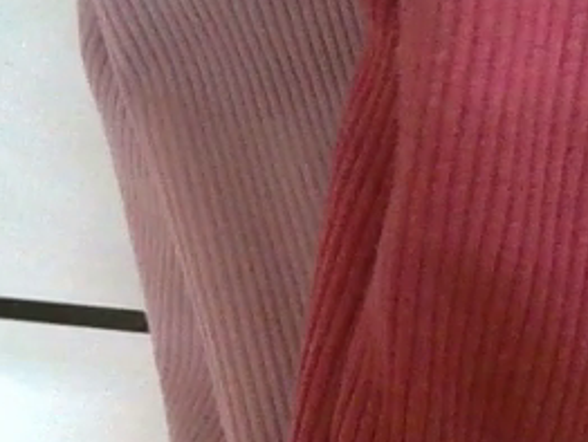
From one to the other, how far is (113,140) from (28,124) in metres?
0.027

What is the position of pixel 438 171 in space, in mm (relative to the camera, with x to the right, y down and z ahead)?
(13, -4, 78)

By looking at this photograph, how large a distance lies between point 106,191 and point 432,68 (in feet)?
0.344

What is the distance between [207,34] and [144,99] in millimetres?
14

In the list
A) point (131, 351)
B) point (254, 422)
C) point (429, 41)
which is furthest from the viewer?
point (131, 351)

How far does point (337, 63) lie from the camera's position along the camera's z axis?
12.8cm

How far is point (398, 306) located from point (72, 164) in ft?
0.356

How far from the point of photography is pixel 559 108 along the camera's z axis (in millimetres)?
78

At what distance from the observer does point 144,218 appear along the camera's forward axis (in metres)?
0.149

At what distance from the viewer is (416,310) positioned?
79 mm

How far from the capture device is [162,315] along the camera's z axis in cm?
14.6

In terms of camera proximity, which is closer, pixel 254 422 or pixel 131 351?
pixel 254 422

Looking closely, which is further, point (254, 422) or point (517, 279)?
point (254, 422)

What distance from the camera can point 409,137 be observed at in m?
0.079

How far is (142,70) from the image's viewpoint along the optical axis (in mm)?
141

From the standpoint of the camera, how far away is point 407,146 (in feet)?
0.260

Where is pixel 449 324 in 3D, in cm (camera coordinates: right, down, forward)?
(1.4, 0.9, 7.9)

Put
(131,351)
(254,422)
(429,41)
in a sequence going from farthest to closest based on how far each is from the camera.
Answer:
(131,351) > (254,422) > (429,41)

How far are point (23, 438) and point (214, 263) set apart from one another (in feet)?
0.200

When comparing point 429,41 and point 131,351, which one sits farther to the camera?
point 131,351

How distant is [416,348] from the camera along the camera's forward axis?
0.079 metres

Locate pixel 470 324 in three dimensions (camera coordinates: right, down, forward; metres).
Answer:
(0.016, 0.009, 0.080)
